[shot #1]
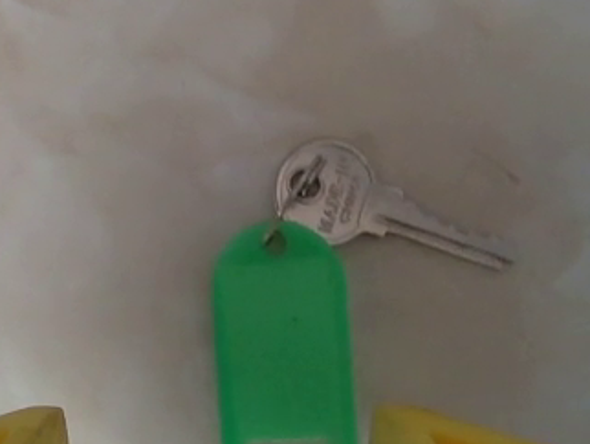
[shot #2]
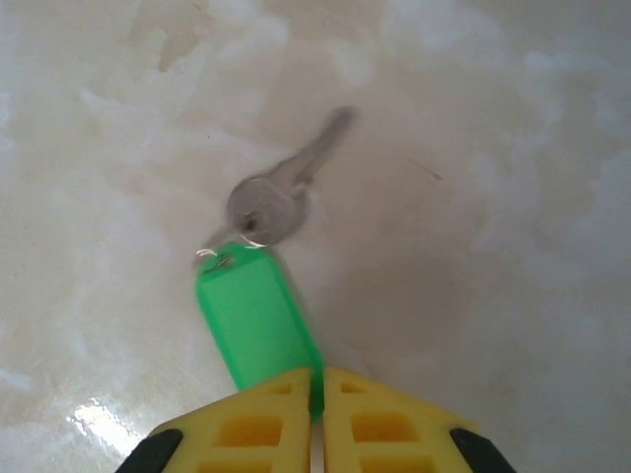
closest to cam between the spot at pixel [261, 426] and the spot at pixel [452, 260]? the spot at pixel [261, 426]
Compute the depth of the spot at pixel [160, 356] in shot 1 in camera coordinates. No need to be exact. 124 millimeters
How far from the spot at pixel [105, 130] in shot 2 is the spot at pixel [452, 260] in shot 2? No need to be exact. 96 millimeters
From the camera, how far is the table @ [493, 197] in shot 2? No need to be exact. 94 millimeters
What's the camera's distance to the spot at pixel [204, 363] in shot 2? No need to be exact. 98 millimeters
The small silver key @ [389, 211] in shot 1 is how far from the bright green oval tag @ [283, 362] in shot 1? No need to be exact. 31 millimeters
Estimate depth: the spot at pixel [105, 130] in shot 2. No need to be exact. 102 millimeters
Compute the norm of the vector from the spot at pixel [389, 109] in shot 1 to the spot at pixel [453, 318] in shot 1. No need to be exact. 37 millimeters
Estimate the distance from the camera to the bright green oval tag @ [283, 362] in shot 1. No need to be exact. 121 millimeters
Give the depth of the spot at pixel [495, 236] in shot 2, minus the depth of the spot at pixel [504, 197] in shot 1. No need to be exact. -35 millimeters
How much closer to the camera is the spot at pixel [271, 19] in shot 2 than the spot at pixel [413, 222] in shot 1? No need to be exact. 27 millimeters
